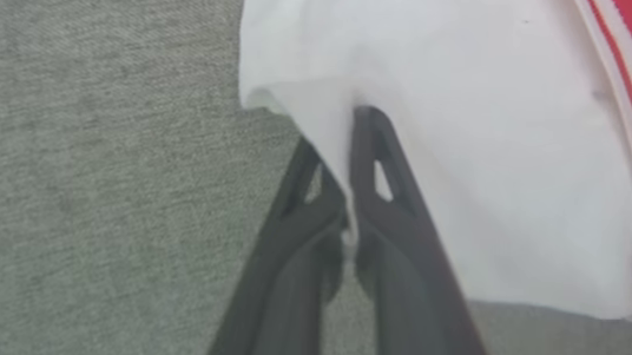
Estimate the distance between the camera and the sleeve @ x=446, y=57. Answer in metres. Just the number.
0.151
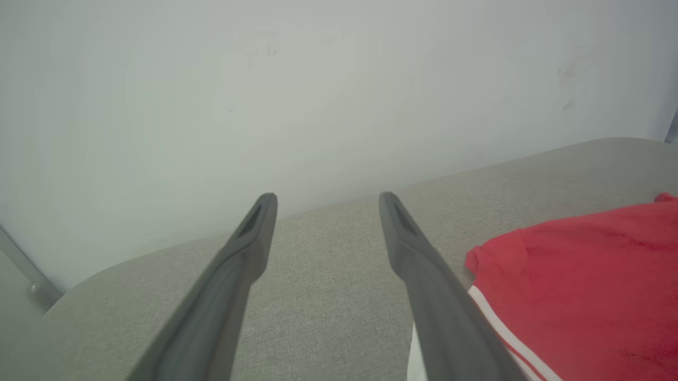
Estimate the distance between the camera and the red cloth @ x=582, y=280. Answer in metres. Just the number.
0.213
